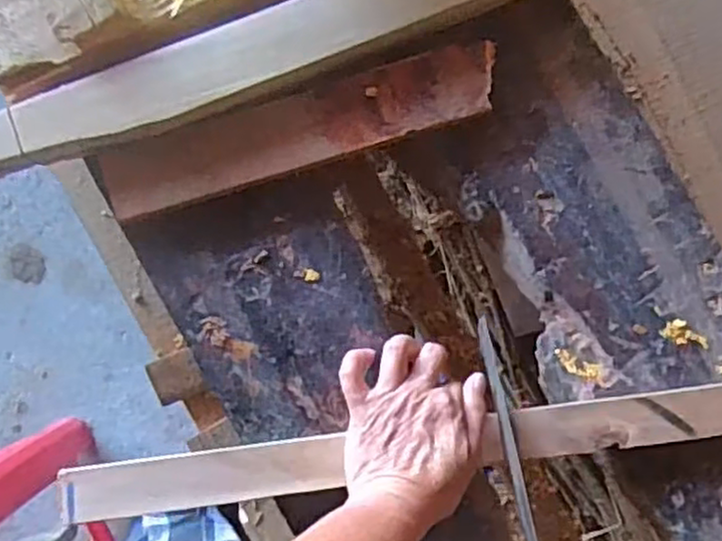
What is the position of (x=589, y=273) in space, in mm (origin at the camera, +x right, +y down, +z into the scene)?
(176, 2, 547)

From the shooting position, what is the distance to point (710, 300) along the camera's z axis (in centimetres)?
55.5

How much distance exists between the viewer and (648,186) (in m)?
0.559

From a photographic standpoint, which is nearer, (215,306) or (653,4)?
(215,306)

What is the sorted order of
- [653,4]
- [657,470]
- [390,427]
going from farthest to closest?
[653,4] → [657,470] → [390,427]

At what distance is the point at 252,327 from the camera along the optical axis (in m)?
0.520

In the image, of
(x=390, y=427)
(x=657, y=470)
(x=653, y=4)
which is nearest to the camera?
(x=390, y=427)

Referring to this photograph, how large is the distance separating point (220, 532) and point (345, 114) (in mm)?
502

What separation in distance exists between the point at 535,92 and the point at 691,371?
0.248 metres

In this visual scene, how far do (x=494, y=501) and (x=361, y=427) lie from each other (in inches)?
4.83

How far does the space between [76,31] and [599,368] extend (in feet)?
1.462

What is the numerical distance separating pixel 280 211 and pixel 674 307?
311 millimetres

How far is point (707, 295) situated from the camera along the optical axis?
21.89 inches

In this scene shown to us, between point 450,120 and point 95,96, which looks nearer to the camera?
point 95,96

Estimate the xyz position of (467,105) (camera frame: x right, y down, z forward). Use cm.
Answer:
(8.0, -12.4, 53.9)

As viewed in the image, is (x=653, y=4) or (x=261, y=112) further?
(x=653, y=4)

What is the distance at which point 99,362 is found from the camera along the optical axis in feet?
3.818

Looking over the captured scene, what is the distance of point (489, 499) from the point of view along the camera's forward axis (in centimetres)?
52.4

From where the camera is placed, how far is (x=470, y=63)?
54.4 centimetres

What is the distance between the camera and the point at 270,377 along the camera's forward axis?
0.516 m

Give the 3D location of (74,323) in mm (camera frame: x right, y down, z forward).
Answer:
(-459, 85, 1163)

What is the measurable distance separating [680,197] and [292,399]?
341 mm

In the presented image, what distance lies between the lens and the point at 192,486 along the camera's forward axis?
1.629 ft
